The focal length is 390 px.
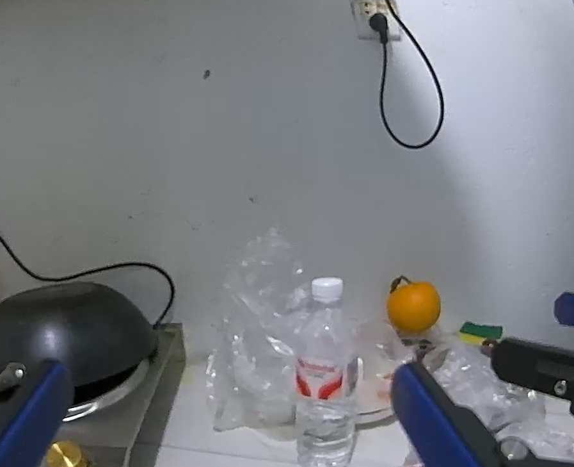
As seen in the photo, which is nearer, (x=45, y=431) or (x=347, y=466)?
(x=45, y=431)

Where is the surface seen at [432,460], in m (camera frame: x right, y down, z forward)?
(0.040, 0.057, 0.083)

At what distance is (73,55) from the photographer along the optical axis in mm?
641

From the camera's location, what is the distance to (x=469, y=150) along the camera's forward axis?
2.348 ft

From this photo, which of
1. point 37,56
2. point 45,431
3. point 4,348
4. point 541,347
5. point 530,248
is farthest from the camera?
point 530,248

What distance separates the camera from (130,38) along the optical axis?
64.8 cm

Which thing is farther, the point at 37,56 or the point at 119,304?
the point at 37,56

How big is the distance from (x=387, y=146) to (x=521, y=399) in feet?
1.653

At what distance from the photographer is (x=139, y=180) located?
682 mm

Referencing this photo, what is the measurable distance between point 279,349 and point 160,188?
40.5cm

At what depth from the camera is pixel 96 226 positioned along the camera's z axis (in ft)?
2.246

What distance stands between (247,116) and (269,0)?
0.799 feet

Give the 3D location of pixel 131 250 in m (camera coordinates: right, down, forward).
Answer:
(-0.291, 0.031, 0.695)

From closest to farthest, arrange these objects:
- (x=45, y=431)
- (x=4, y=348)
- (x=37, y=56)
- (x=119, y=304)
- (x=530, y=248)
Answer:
(x=45, y=431) → (x=4, y=348) → (x=119, y=304) → (x=37, y=56) → (x=530, y=248)

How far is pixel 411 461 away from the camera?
350 millimetres

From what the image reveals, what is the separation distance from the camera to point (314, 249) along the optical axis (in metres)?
0.718

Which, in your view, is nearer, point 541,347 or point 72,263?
point 541,347

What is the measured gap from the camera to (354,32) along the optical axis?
2.222 ft

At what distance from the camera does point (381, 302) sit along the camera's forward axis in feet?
2.417

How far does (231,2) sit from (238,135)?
271 mm

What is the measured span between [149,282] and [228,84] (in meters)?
0.399

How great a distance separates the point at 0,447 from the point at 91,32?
80.0 cm

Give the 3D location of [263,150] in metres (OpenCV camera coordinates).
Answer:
(-0.040, -0.149, 0.692)
